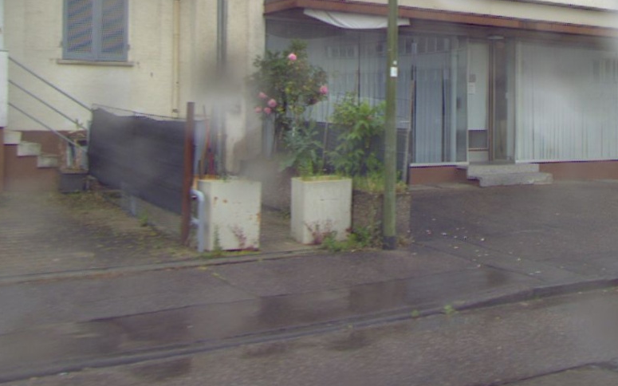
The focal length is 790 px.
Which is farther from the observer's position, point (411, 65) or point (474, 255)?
point (411, 65)

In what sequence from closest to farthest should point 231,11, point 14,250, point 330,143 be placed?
point 14,250, point 330,143, point 231,11

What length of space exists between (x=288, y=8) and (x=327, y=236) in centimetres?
447

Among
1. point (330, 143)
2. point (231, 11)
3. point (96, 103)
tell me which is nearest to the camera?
point (330, 143)

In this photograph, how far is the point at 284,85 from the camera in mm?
10992

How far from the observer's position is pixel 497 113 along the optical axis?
15.3m

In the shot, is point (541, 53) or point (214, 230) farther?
point (541, 53)

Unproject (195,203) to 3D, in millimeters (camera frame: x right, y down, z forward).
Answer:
(-1158, 97, 8148)

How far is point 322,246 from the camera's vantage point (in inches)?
346

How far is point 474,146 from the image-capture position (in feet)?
50.2

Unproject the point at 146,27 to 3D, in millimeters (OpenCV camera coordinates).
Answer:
(-2768, -2722, 13296)

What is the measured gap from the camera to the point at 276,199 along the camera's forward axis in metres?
10.7

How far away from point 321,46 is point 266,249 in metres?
5.31

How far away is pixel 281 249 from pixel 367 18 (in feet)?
15.7

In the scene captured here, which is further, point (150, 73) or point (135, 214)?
point (150, 73)

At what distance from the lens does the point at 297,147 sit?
10568mm

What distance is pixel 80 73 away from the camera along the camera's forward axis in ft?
42.0

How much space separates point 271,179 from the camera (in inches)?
428

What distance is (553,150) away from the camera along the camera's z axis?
15.9m

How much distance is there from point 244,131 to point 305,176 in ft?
10.7

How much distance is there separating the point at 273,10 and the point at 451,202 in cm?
393

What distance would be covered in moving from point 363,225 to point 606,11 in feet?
32.0

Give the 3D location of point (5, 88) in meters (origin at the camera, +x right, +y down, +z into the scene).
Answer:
(-4.69, -1.56, 12.25)
